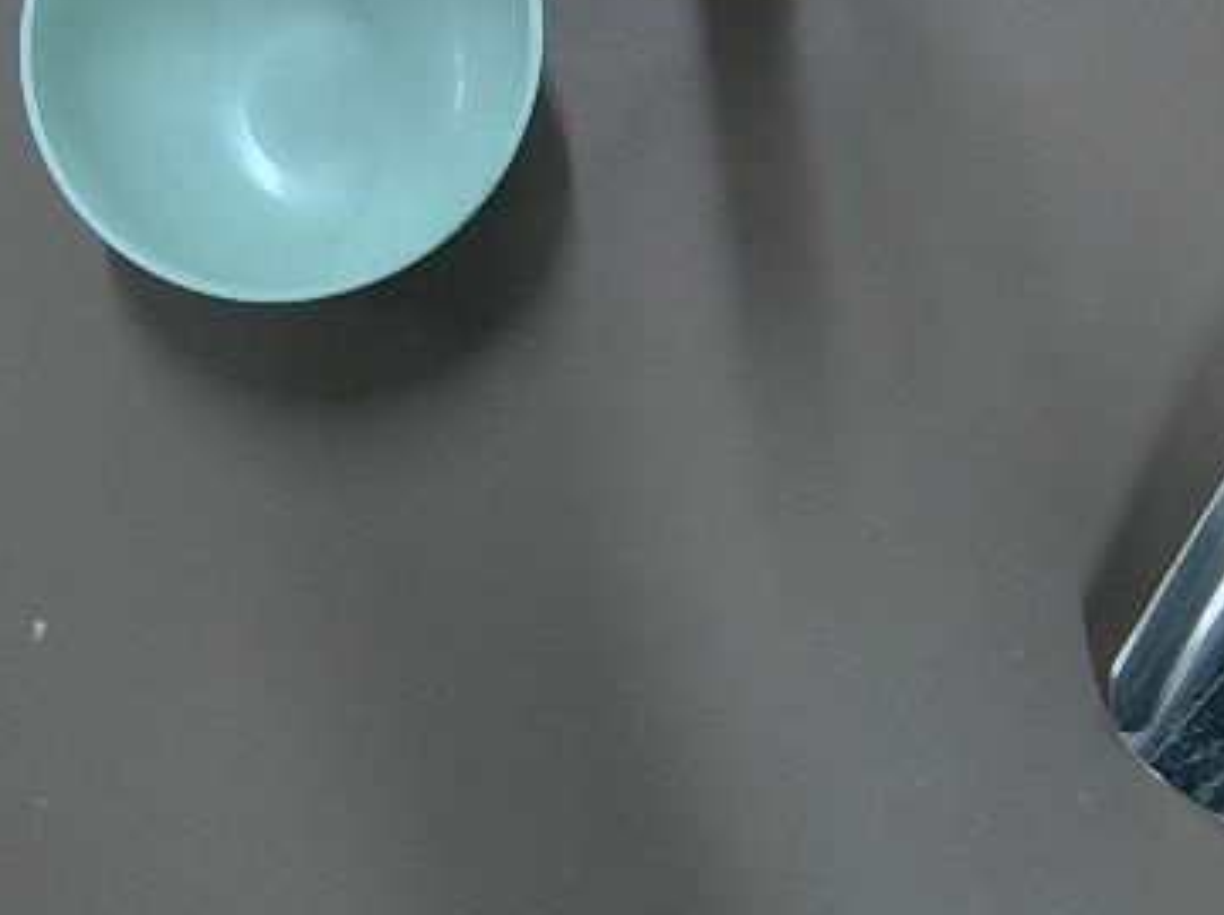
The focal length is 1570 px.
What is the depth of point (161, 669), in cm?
44.5
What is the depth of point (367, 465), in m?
0.445
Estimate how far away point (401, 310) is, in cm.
44.7
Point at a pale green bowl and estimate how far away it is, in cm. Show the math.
Pixel: (283, 42)
Edges: (22, 42), (540, 42)
Span in pixels = 540 - 22 = 518 px
Real span ≈ 13.3 cm
Depth = focal length * real span / span in pixels = 1570 * 13.3 / 518 = 40.3 cm
